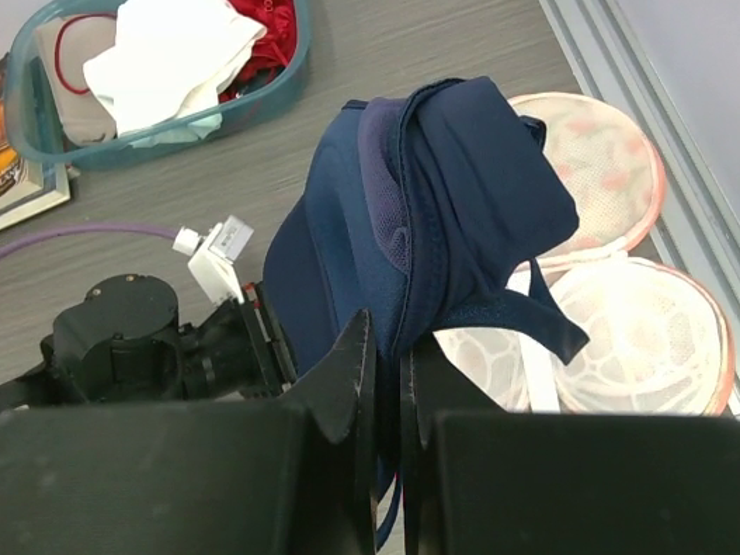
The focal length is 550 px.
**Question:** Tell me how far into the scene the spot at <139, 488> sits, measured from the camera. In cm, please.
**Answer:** About 3.3cm.

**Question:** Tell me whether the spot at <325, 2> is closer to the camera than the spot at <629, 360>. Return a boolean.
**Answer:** False

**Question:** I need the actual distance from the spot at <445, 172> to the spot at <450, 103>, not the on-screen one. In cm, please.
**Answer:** About 2.0cm.

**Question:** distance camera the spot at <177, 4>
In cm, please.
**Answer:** About 61.5cm.

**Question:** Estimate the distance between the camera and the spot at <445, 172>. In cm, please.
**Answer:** About 12.8cm.

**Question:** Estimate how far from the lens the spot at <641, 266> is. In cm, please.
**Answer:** About 47.3cm.

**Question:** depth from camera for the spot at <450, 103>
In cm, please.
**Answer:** About 13.5cm.

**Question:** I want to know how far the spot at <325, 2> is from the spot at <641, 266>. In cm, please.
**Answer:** About 49.7cm.

